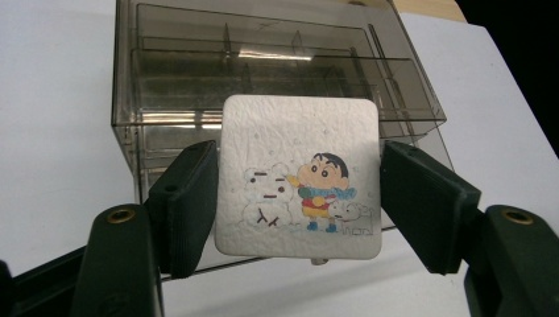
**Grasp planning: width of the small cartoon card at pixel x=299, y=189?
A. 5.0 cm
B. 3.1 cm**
A

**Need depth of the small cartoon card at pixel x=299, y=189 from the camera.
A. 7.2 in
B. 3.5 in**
B

